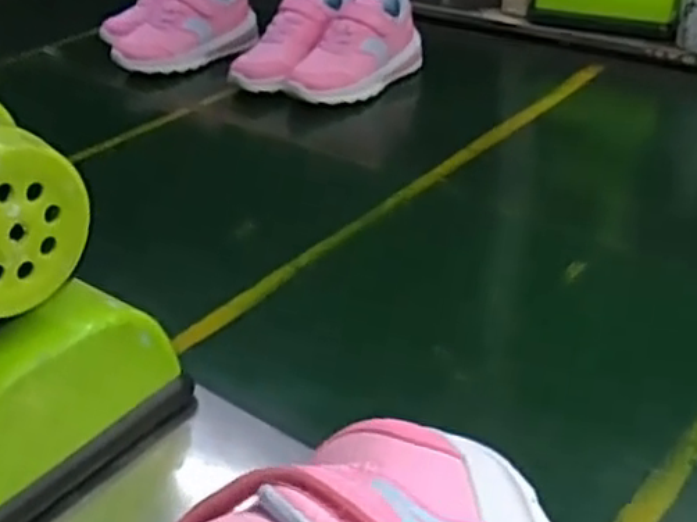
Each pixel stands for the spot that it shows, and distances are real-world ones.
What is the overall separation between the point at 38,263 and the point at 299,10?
0.688m

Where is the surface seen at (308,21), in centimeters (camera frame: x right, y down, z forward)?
(-4.8, -29.0, 108.6)

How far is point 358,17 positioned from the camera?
3.436 feet

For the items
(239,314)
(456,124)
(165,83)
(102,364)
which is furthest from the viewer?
(456,124)

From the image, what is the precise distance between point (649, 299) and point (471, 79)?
15.71 inches

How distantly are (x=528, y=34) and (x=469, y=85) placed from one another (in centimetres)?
10.6

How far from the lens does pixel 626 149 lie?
43.76 inches

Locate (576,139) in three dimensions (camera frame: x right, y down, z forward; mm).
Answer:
(290, -154, 1144)

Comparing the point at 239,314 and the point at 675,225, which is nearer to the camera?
the point at 239,314

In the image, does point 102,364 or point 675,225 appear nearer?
point 102,364

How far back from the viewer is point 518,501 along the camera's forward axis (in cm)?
27.7

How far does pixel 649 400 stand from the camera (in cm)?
105.1

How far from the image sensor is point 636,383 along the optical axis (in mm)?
1065

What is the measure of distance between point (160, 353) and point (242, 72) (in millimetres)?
577

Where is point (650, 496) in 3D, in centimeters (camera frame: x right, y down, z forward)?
(18.3, 14.3, 54.9)

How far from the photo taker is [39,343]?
509 millimetres

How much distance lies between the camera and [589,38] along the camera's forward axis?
3.809ft

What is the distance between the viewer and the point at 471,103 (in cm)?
127.3

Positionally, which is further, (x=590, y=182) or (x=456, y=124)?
(x=456, y=124)

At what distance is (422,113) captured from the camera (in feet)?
4.151

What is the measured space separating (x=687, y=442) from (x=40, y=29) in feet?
4.895

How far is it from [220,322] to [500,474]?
44.6cm

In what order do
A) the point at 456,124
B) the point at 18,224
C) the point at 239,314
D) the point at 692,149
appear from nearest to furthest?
1. the point at 18,224
2. the point at 239,314
3. the point at 692,149
4. the point at 456,124
